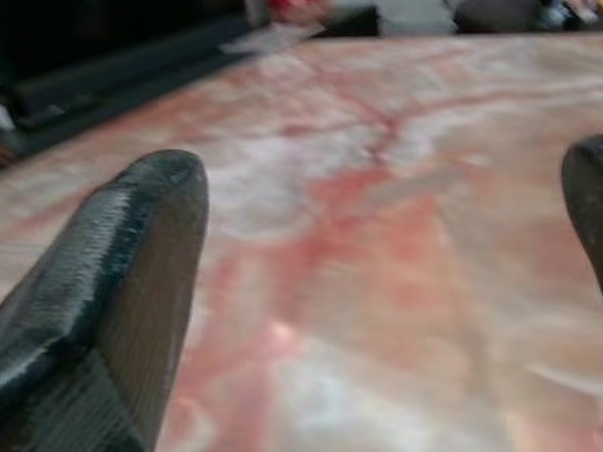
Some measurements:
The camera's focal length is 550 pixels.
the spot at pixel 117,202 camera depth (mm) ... 73
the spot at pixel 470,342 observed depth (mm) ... 239
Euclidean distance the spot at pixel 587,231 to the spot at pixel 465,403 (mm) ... 139
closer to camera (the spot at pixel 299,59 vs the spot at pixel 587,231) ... spot at pixel 587,231
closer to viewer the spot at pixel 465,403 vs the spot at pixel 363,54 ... spot at pixel 465,403
